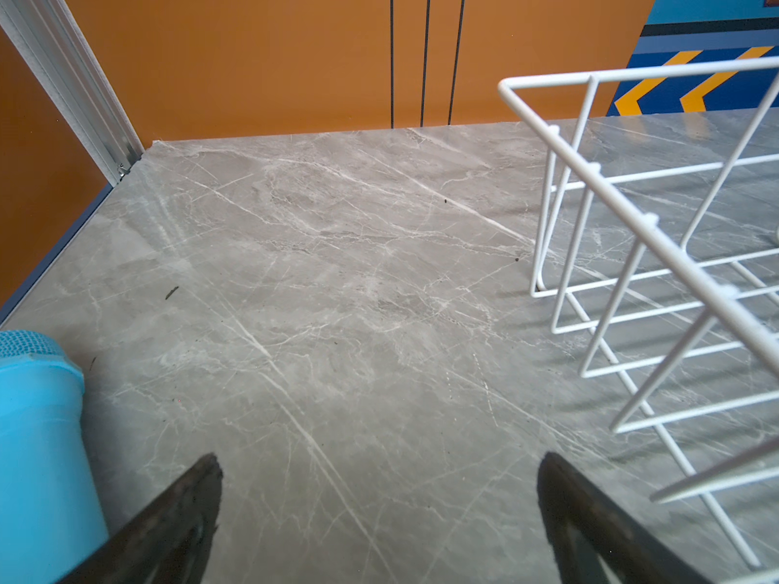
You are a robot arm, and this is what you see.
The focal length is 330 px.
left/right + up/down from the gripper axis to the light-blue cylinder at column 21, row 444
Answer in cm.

14.7 centimetres left, then 2.8 centimetres down.

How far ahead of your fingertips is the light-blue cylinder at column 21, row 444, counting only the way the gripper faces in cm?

~3.4 centimetres.

